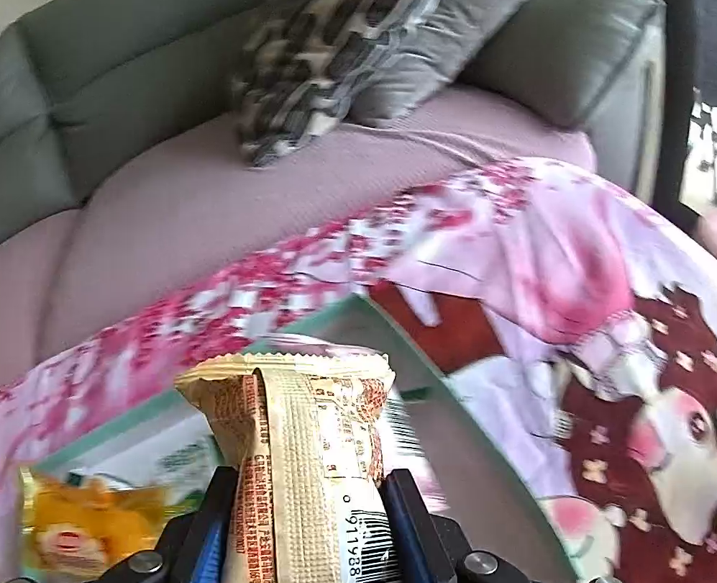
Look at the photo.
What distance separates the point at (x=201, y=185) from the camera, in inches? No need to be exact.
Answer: 21
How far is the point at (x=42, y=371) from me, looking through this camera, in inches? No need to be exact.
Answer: 15
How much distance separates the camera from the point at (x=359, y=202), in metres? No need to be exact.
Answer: 0.46
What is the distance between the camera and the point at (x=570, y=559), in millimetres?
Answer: 150
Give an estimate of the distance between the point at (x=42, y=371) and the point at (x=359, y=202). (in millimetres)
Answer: 379
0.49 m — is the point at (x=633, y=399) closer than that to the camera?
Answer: yes
